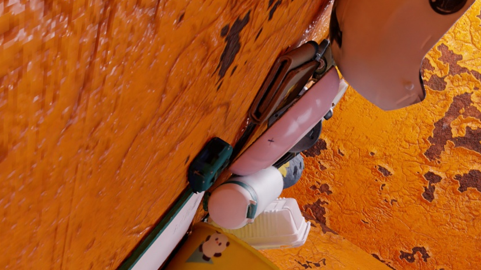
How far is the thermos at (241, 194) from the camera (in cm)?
77.0
